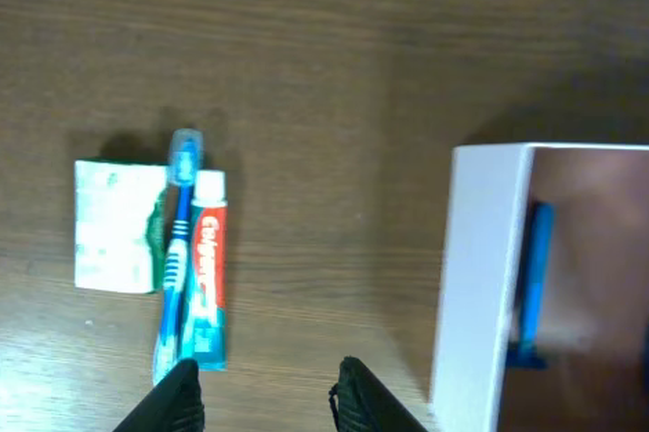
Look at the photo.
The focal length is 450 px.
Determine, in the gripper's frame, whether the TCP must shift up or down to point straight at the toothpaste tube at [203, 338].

Down.

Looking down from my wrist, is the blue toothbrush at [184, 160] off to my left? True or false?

True.

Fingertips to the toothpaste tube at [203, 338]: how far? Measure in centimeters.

22.5 centimeters.

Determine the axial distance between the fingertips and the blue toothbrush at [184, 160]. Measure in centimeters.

20.5 centimeters.

